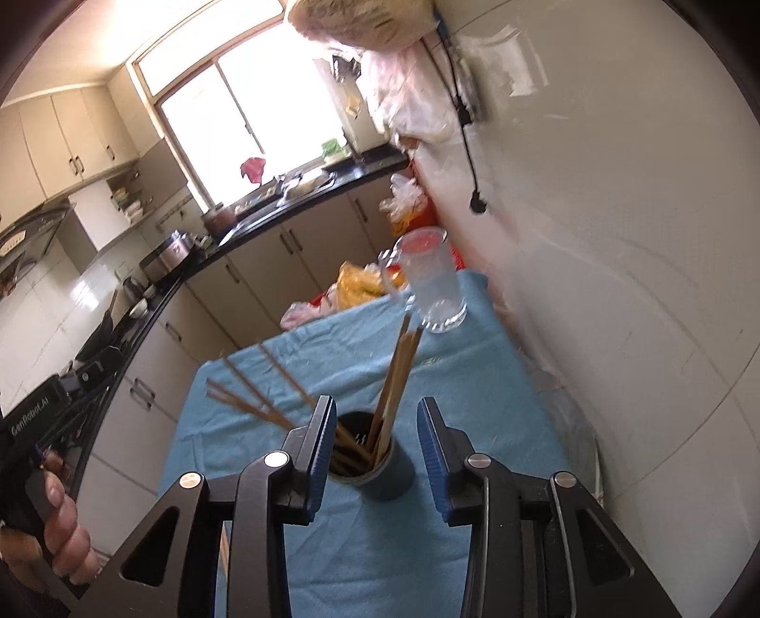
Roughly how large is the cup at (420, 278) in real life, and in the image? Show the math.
Physical span: about 17.1 cm
Endpoints: (408, 233), (435, 332)
Span in the image = sqrt((435 - 408)^2 + (332 - 233)^2) = 103 px
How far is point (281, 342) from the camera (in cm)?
62.4
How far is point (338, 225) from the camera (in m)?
1.40
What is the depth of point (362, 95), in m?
1.27
